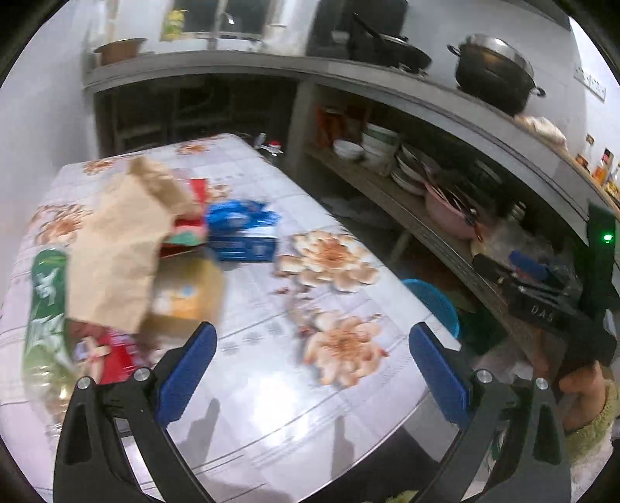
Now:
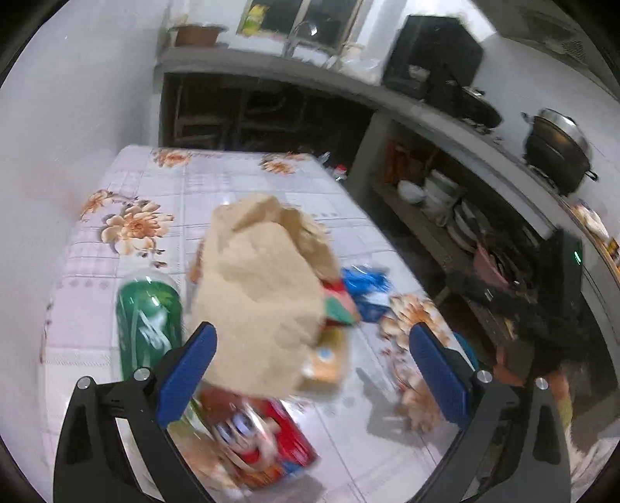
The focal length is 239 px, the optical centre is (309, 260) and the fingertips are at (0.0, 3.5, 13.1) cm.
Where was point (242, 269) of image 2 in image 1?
[102, 218]
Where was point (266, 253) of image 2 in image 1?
[119, 200]
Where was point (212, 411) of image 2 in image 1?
[72, 343]
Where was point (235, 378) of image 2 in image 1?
[81, 308]
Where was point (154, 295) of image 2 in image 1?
[49, 259]
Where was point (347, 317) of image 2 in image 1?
[192, 241]
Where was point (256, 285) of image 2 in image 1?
[112, 229]
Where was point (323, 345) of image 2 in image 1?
[187, 283]
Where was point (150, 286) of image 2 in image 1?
[48, 253]
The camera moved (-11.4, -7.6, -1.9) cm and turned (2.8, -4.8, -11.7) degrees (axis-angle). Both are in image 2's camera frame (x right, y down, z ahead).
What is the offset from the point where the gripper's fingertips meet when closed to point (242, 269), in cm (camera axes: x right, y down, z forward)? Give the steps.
In image 1: (102, 218)
Lens distortion: too large to triangulate
Depth ~ 19.7 cm
Right of the camera ~ -5.7 cm
Down from the camera ~ 0.7 cm
Offset = (right, down, depth) - fingertips = (-5.7, 0.7, 19.7) - (0.0, 3.5, 13.1) = (-5.7, -2.8, 6.6) cm
Between the fingers? no
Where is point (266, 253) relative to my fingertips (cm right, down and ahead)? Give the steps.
In image 1: (119, 200)
Lens distortion: too large to triangulate
Depth ~ 20.3 cm
Right of the camera = (x - centre x) * depth / focal length = (266 - 309) * 20.3 / 239 = -3.7 cm
Down from the camera = (y - centre y) * depth / focal length = (253 - 260) * 20.3 / 239 = -0.6 cm
Offset = (right, down, depth) - fingertips = (-3.7, -0.6, 20.3) - (0.0, 3.5, 13.1) = (-3.7, -4.1, 7.2) cm
Between the fingers? no
